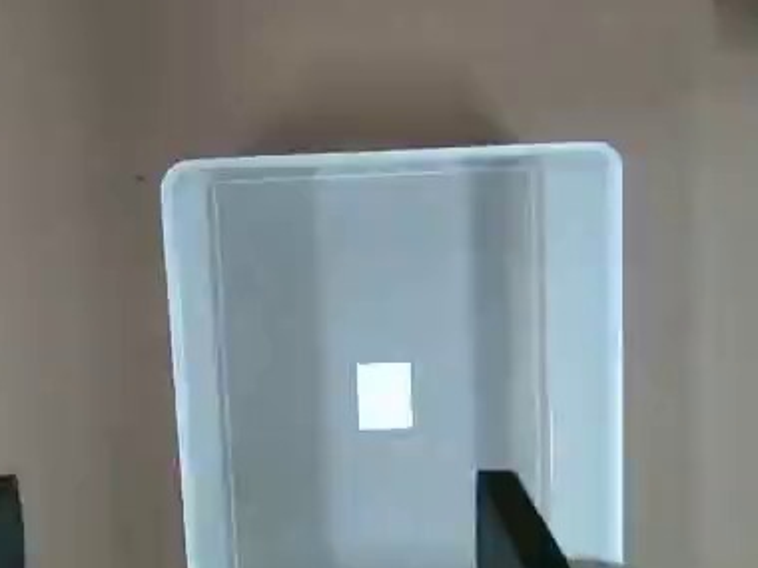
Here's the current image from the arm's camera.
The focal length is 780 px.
<question>Where does the small white label at (x=381, y=381) sit laterally compared with the fingertips?</question>
<answer>right by 6cm</answer>
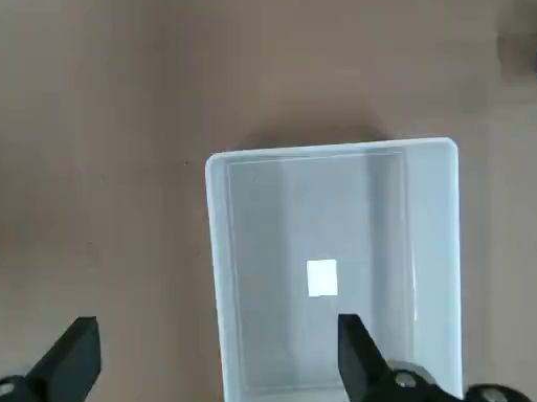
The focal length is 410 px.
<question>Where does the small white label sit laterally compared with the fingertips?</question>
<answer>right by 10cm</answer>
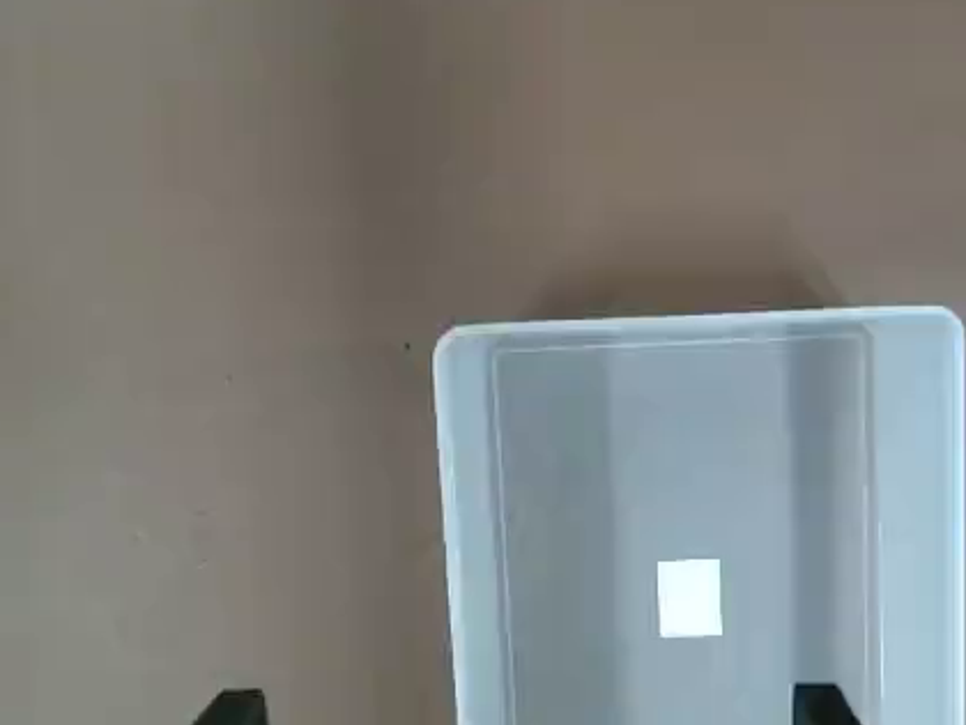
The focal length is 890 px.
<question>Where does the small white label sit laterally compared with the fingertips?</question>
<answer>right by 7cm</answer>
